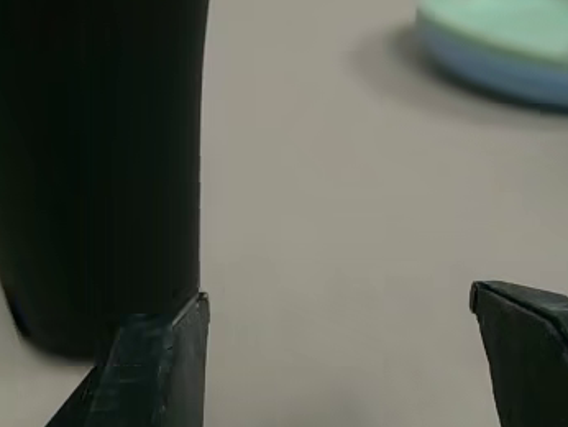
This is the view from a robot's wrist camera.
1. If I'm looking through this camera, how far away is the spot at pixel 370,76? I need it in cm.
36.0 centimeters.
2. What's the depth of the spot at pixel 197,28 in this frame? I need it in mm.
156 millimeters.
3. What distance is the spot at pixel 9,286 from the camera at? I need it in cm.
17.5 centimeters.
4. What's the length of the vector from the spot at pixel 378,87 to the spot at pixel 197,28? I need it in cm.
20.6 centimeters.
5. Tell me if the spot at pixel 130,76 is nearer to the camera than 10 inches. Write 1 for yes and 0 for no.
1
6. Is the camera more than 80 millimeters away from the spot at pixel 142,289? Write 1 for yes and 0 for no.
1
